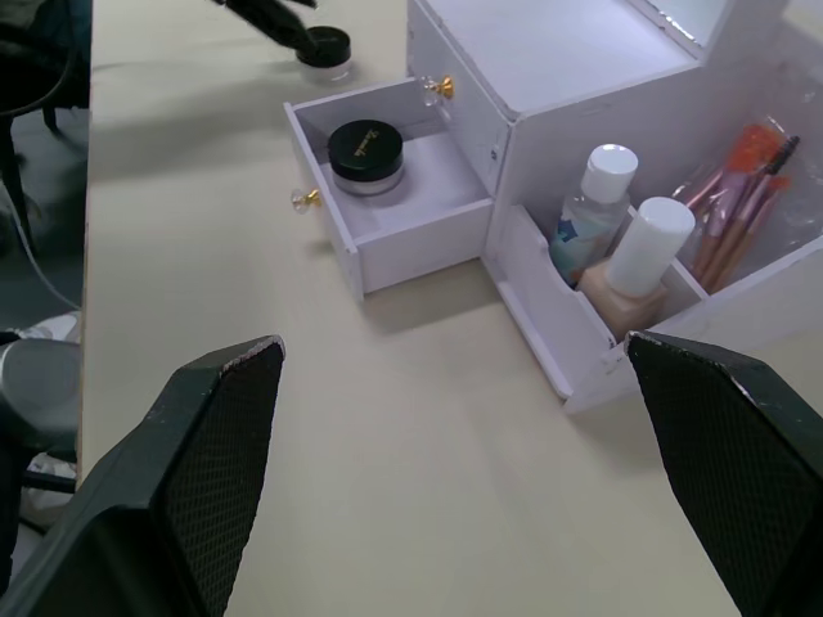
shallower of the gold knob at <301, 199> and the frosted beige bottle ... the frosted beige bottle
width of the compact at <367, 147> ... 2 in
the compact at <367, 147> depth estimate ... 14 in
